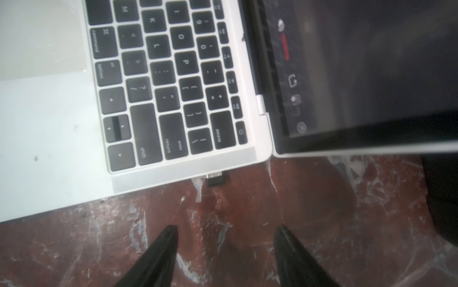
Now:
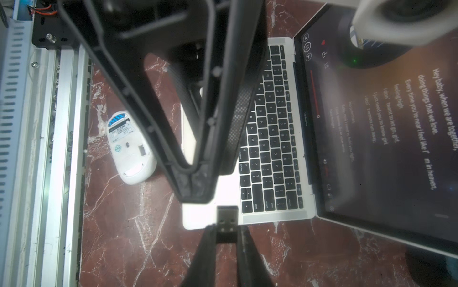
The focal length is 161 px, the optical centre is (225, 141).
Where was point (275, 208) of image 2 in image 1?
[189, 151]
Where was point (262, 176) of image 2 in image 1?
[155, 88]
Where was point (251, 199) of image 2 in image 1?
[131, 139]
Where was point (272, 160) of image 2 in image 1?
[174, 51]
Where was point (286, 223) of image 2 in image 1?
[220, 177]
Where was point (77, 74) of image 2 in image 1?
out of view
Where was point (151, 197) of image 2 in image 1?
out of view
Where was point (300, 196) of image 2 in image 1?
[239, 120]
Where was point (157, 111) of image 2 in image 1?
moved
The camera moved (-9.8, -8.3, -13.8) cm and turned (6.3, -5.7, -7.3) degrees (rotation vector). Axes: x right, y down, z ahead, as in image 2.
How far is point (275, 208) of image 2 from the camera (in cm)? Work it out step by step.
Same point in image 1: (189, 151)
Lens distortion: small
Corrected for the turn = (189, 151) rotated by (-6.3, 5.7, 7.3) degrees = (203, 165)
Shift in x = 203 - 275 = -72 px
Pixels from centre = 203 - 225 = -22 px
Depth = (focal length * move right - pixels from centre * move ahead) / shift = (161 * (-9.8) - (-22) * (-13.8)) / (-72) = (-1577.8 - 303.6) / (-72) = -1881.4 / (-72) = 26.1 cm
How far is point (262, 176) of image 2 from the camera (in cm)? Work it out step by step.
Same point in image 1: (155, 88)
Lens distortion: small
Corrected for the turn = (155, 88) rotated by (-6.3, 5.7, 7.3) degrees = (181, 102)
Shift in x = 181 - 262 = -81 px
Pixels from centre = 181 - 225 = -44 px
Depth = (focal length * move right - pixels from centre * move ahead) / shift = (161 * (-9.8) - (-44) * (-13.8)) / (-81) = (-1577.8 - 607.2) / (-81) = -2185 / (-81) = 27.0 cm
